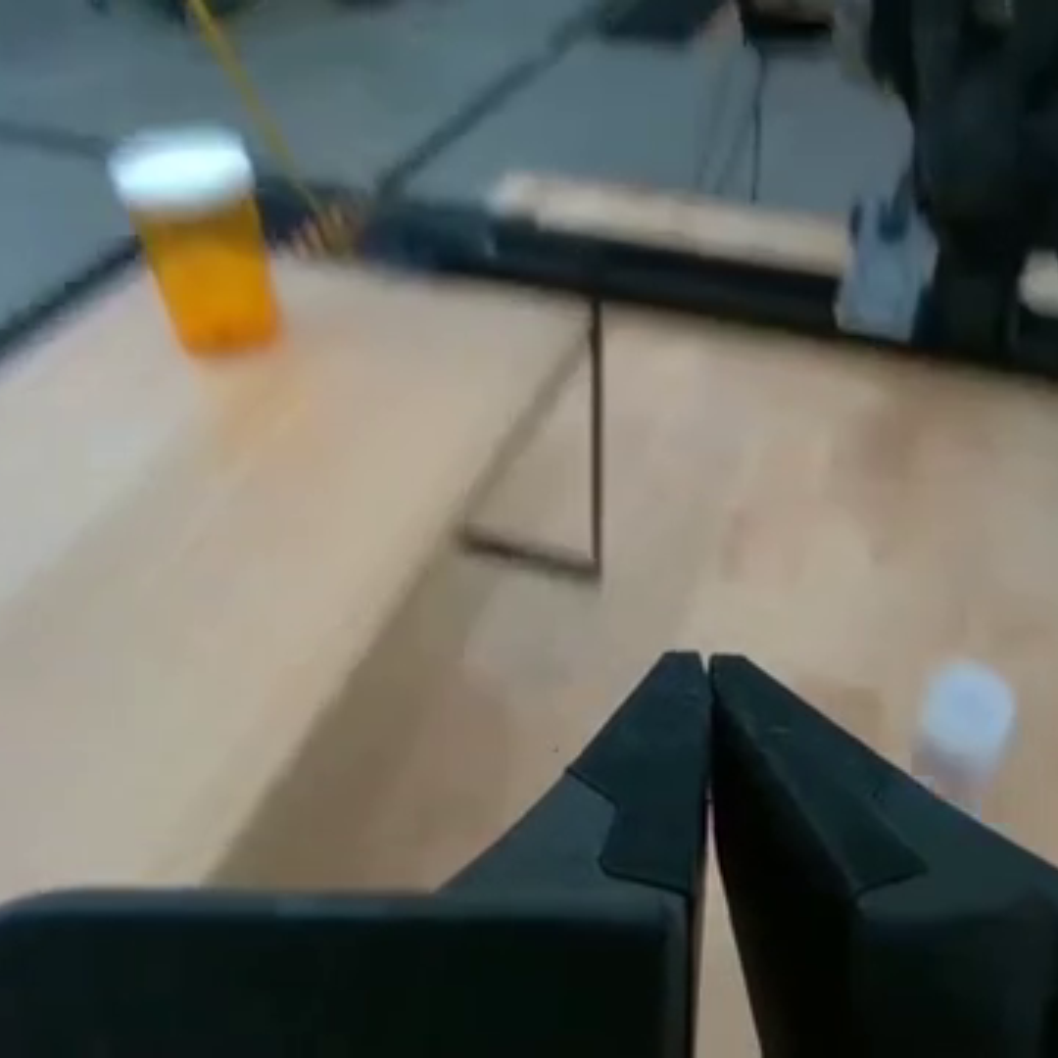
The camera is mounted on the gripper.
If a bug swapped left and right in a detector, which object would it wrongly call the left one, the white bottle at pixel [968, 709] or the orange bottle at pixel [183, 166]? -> The white bottle.
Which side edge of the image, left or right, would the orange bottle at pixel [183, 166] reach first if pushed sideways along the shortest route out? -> Left.
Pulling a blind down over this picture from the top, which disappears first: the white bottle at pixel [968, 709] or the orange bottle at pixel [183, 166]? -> The orange bottle.
